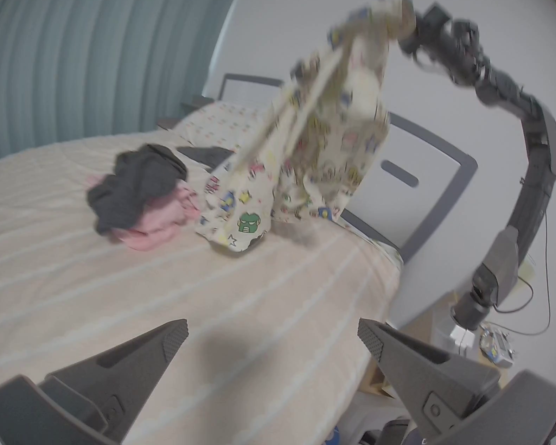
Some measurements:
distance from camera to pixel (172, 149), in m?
0.739 meters
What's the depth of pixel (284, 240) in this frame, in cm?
49.2 centimeters
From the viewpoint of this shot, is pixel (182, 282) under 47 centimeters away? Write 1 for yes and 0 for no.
1
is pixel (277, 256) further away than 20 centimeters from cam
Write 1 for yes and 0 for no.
1
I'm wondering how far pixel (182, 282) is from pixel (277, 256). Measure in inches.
8.7 inches
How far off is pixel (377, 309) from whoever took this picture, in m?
0.392 meters
